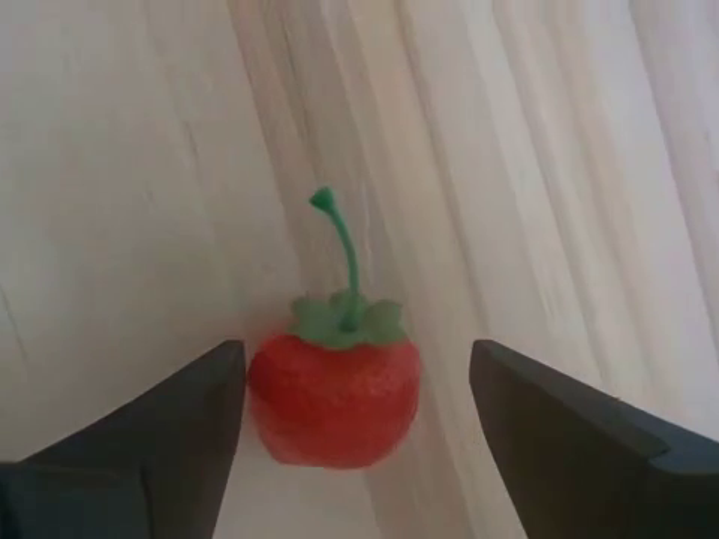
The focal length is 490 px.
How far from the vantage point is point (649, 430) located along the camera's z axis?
0.068m

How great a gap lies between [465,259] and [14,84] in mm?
127

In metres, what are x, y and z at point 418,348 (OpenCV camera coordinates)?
(0.017, 0.023, 0.145)

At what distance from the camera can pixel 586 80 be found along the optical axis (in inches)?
6.67

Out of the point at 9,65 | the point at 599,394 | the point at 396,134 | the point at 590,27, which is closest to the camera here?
the point at 599,394

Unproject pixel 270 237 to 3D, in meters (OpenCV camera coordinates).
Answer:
(-0.024, -0.009, 0.128)

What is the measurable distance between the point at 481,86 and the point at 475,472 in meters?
0.120

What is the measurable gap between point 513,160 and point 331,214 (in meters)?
0.064

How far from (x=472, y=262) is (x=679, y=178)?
0.095 metres

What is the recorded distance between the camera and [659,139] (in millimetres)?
183

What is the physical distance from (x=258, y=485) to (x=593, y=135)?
155 mm

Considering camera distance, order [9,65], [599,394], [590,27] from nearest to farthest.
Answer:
[599,394]
[9,65]
[590,27]

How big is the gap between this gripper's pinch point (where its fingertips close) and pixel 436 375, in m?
0.045

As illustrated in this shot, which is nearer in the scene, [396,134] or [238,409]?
[238,409]

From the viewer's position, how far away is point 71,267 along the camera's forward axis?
109 mm

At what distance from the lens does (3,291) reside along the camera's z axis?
10.4 centimetres

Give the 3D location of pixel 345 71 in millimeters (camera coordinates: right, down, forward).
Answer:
(-4, -56, 136)

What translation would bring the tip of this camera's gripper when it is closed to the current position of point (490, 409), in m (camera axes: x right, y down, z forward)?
(0.025, 0.009, -0.011)

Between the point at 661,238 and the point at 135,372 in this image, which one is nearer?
the point at 135,372

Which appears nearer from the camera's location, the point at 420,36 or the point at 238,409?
the point at 238,409

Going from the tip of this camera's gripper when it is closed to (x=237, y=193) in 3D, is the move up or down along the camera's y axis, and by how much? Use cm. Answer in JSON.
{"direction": "up", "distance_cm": 3.9}

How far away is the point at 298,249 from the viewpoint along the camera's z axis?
0.131 meters

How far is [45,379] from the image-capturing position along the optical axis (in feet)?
0.351

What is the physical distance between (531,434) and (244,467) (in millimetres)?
76

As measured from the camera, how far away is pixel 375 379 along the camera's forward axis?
4.45 inches

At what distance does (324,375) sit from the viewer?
111 mm

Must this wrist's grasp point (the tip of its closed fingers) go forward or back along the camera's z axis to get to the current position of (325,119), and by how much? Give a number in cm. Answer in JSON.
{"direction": "forward", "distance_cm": 2.4}
